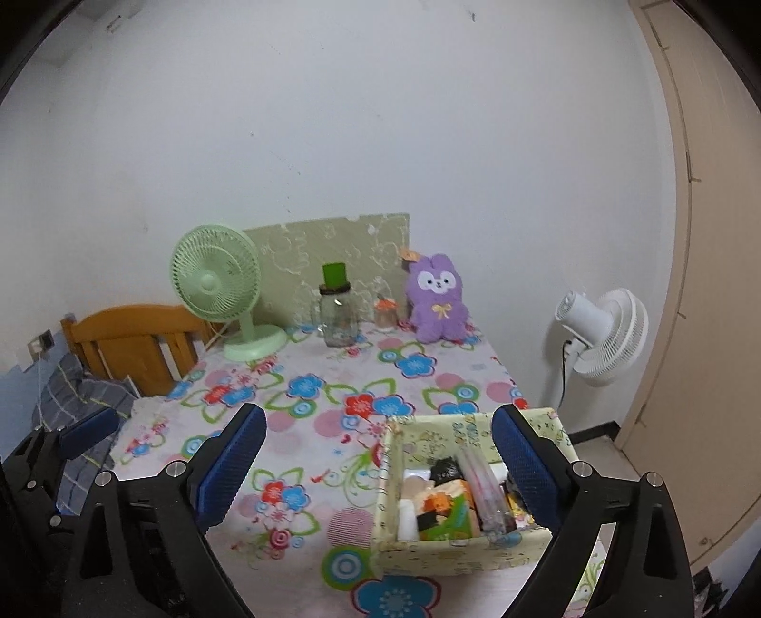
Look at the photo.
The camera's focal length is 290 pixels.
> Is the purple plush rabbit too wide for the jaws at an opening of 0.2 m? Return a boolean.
False
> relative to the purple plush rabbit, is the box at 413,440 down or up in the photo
down
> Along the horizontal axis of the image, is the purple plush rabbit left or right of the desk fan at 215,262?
right
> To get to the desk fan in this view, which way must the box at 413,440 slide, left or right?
left
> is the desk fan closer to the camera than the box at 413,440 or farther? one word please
farther
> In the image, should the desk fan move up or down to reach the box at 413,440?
down
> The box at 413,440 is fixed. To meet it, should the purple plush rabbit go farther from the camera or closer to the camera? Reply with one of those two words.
closer
